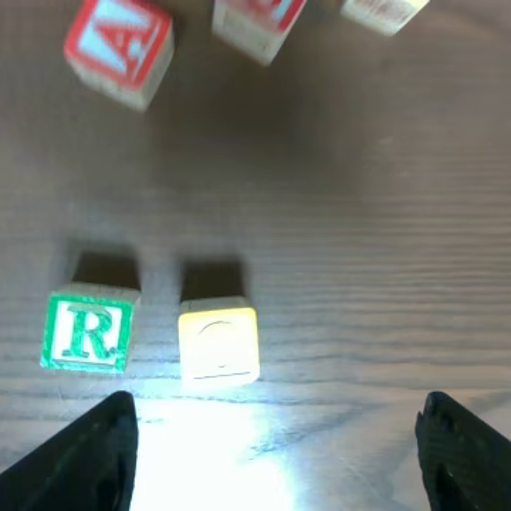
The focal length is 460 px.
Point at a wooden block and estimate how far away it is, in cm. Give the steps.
Location: (219, 321)
Edge pixels: (180, 345), (257, 340)
Span in the image = sqrt((257 - 180)^2 + (345 - 340)^2) = 77 px
Actual span: about 2.9 cm
Depth = focal length * actual span / span in the image = 460 * 2.9 / 77 = 17.3 cm
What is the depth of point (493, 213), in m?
0.231
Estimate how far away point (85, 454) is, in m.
0.071
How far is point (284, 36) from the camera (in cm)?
18.0
